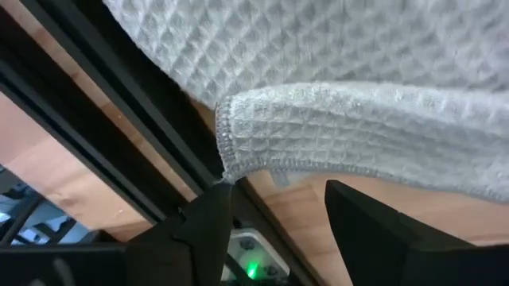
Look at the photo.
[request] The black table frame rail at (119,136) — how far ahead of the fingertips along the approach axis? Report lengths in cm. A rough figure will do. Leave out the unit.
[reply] 5
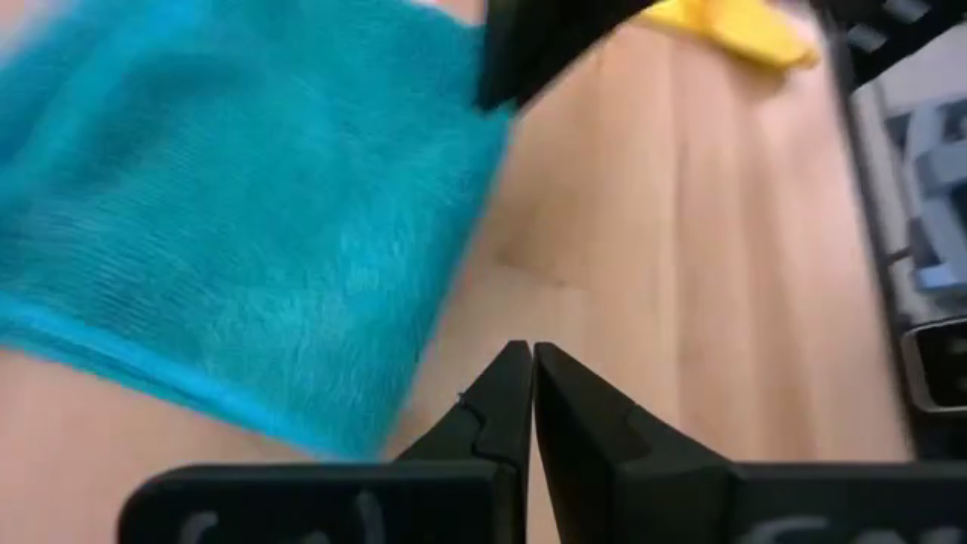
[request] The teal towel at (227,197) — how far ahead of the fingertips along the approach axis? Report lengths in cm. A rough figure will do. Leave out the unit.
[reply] 6
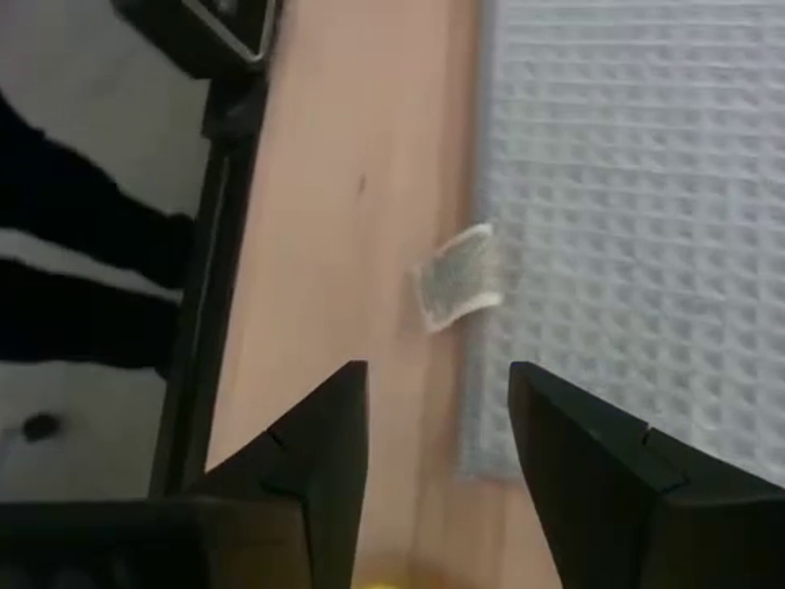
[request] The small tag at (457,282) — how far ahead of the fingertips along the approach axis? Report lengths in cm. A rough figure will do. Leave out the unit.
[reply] 5
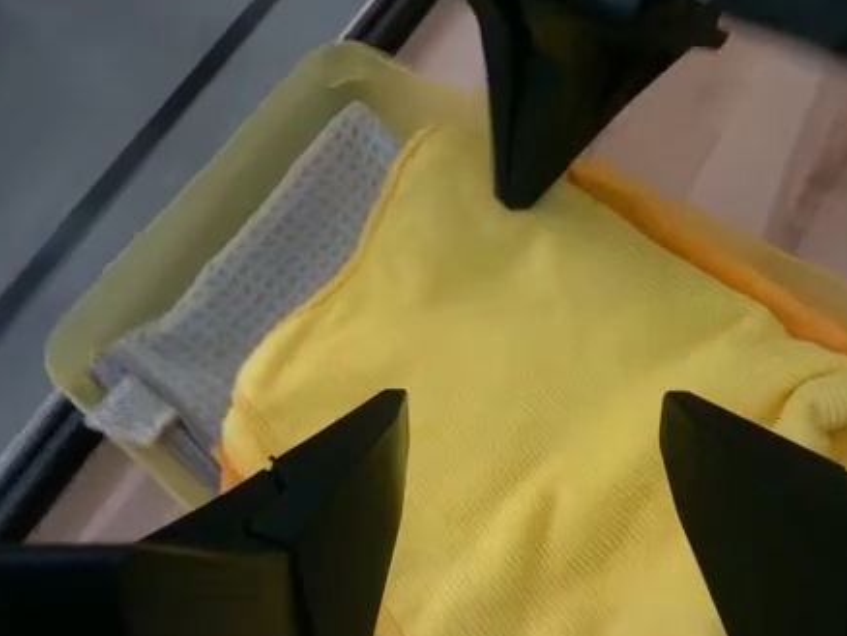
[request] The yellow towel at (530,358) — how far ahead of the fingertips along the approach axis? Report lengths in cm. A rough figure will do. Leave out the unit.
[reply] 10
